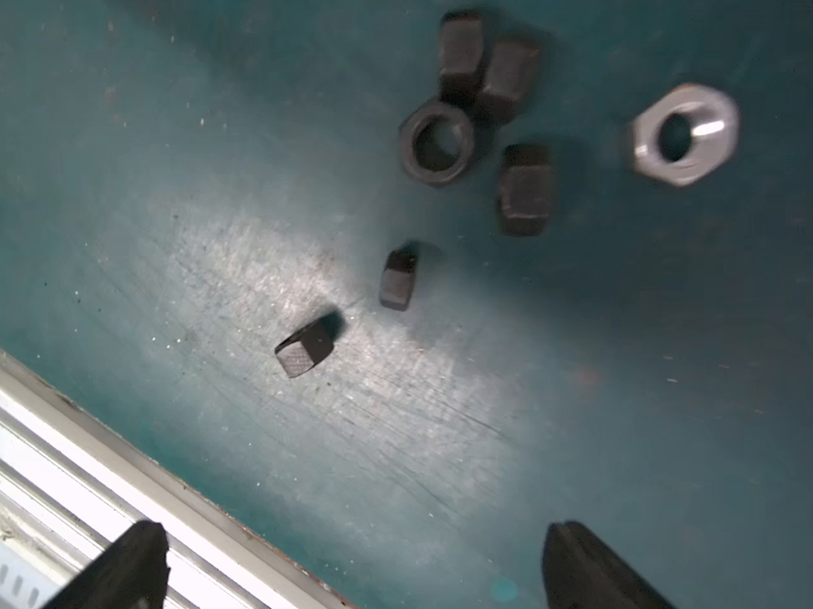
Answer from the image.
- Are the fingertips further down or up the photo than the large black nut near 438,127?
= down
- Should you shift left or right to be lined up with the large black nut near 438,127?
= right
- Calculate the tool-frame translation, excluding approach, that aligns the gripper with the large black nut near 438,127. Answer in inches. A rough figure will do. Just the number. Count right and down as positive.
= (1, -3)
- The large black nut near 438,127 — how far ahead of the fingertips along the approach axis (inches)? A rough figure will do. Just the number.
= 4
